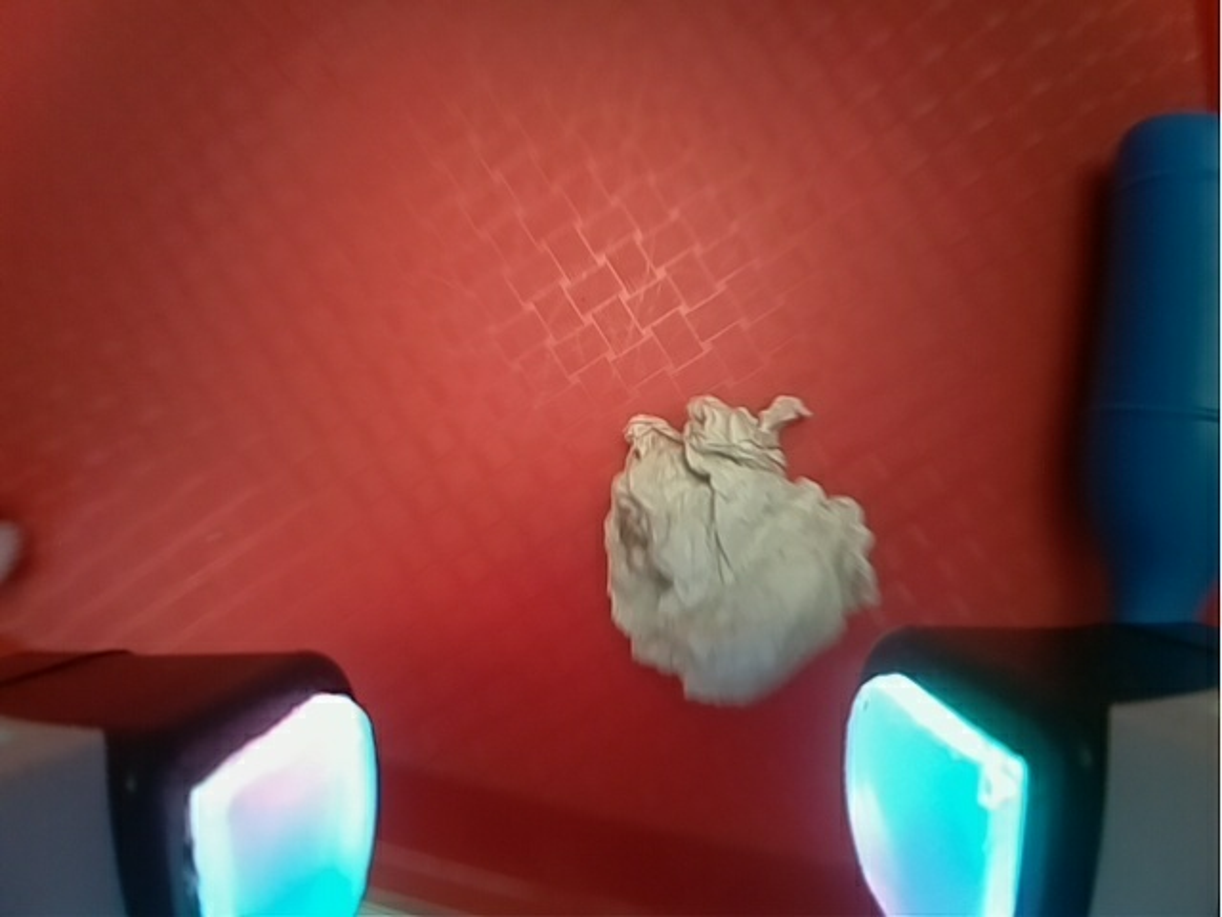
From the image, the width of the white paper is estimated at 4.6 cm.
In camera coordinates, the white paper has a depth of 10.2 cm.
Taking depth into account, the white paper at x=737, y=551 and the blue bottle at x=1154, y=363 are 8.0 cm apart.
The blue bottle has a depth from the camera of 9.9 cm.
